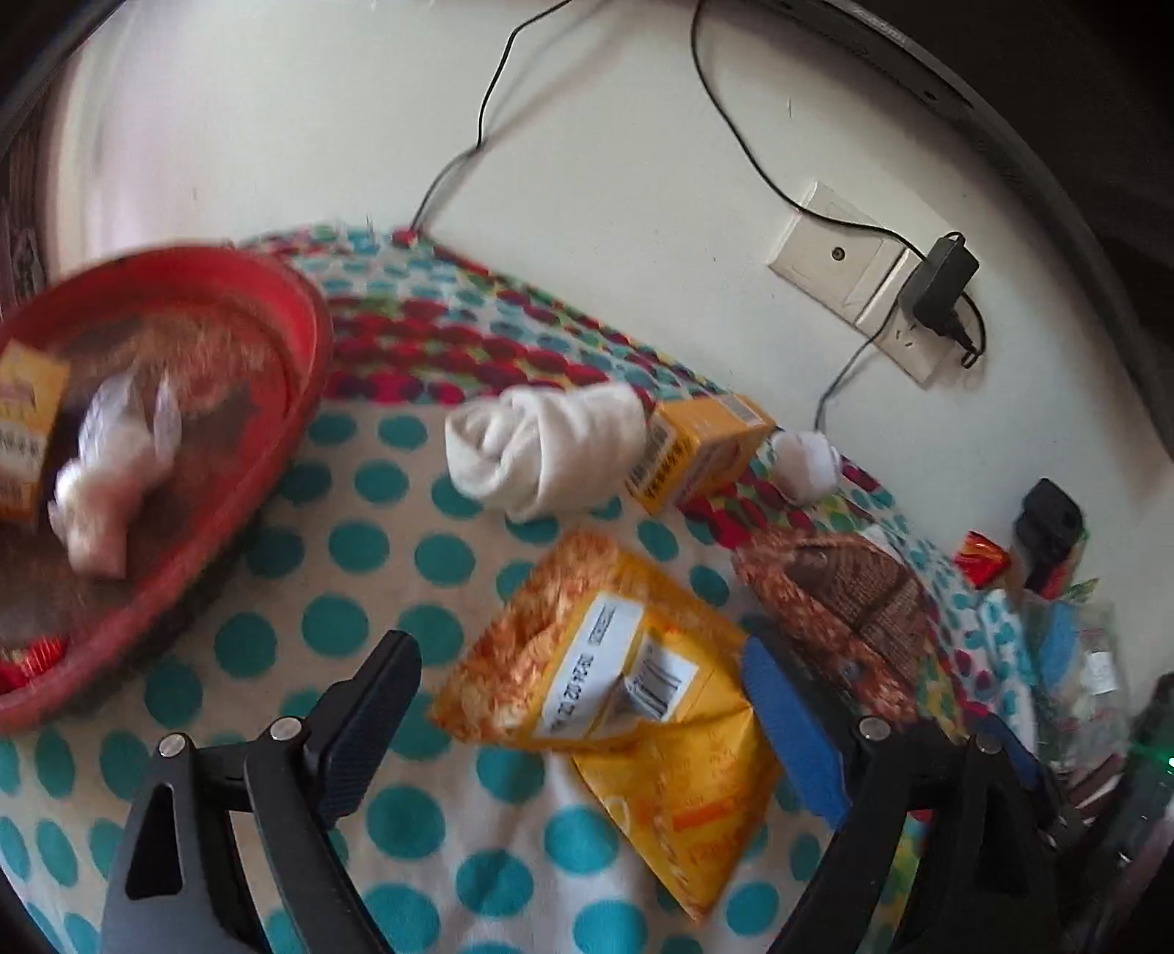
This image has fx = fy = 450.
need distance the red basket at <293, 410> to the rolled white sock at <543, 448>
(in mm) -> 95 millimeters
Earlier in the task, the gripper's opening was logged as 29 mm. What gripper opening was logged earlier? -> The logged gripper opening was 29 mm.
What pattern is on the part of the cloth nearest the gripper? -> It has teal polka dots on a pale background.
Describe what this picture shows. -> A black gripper with blue pads reaches toward a yellow packet on a spotted cloth, with a red tray, a rolled white cloth item, a small yellow box and other items around it, and a wall socket behind.
